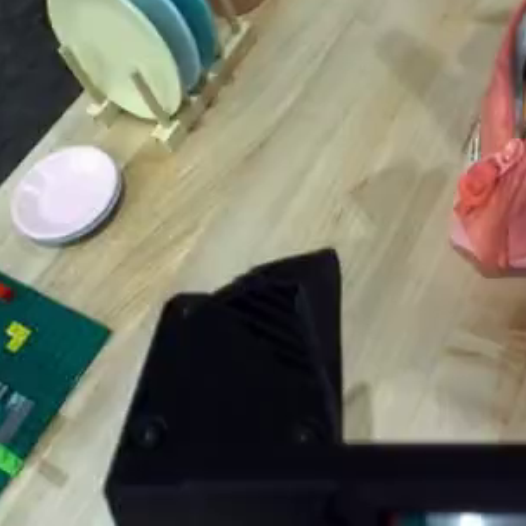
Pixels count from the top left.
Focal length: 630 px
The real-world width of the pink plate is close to 3.2 in.
